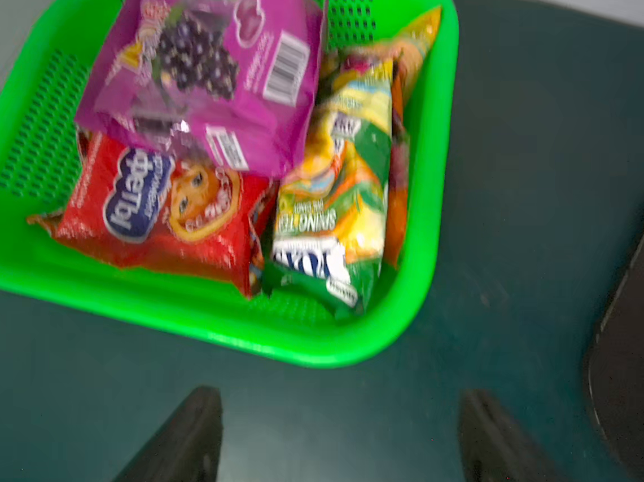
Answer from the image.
Determine whether the red bag located at x=158, y=221 is positioned to the right of the gripper in the frame.
a) Yes
b) No
b
How much do the fingers need to go left or right to get in line with the green bag located at x=335, y=193?
Right 0.6 cm.
how far do the fingers have to go forward to get to the red bag located at x=158, y=221
a) 60.9 cm
b) 35.7 cm
c) 21.0 cm
c
